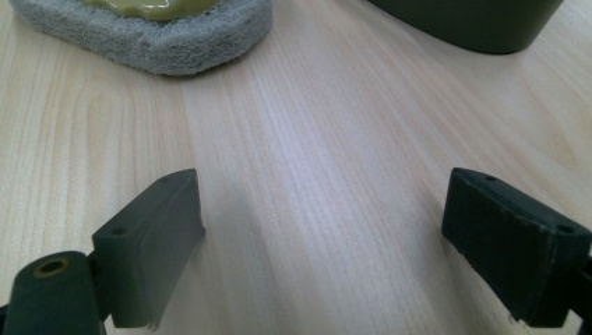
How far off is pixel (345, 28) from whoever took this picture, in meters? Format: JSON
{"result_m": 0.152}
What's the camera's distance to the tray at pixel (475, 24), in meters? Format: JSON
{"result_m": 0.132}
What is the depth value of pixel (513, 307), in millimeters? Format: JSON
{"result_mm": 66}
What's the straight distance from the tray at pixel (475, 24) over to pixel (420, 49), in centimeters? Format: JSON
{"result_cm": 2.4}
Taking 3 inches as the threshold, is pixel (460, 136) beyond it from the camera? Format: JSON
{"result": true}
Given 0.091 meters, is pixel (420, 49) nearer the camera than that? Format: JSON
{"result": false}
